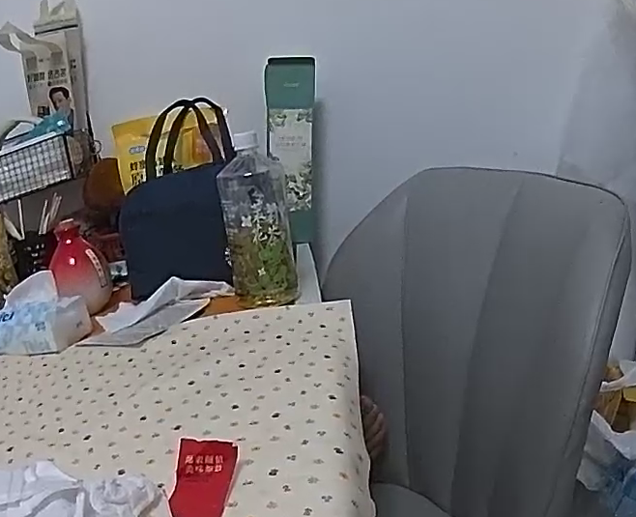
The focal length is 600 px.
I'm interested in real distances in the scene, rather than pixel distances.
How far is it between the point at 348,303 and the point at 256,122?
56.5cm

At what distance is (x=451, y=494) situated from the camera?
0.767m

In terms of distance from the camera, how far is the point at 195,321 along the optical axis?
2.412ft

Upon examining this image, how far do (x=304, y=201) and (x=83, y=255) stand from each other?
1.407 ft

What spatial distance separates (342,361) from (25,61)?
2.861ft

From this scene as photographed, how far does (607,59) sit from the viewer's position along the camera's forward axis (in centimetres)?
110.0

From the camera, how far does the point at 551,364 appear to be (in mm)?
559

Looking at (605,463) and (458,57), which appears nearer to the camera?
(605,463)

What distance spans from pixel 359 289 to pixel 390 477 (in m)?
0.287

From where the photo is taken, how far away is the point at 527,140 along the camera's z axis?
1.174 m

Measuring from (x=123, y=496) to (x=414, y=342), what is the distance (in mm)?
519

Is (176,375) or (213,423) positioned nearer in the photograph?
(213,423)

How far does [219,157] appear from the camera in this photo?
86.4 cm

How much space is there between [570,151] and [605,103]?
0.133m

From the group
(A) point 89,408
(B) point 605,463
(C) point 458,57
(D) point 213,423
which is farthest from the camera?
(C) point 458,57

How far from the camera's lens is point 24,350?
2.404 feet

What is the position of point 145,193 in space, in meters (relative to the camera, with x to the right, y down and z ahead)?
(-0.253, -0.104, 0.857)

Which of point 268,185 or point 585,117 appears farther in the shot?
point 585,117

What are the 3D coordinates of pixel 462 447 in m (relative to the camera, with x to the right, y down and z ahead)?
(0.194, 0.249, 0.746)

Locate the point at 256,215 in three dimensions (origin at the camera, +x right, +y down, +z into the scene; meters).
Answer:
(-0.078, -0.057, 0.762)

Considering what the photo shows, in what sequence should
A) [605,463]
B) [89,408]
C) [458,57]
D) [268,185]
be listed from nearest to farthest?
[89,408] < [268,185] < [605,463] < [458,57]

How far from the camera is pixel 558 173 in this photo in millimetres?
1189

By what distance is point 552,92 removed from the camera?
1148mm
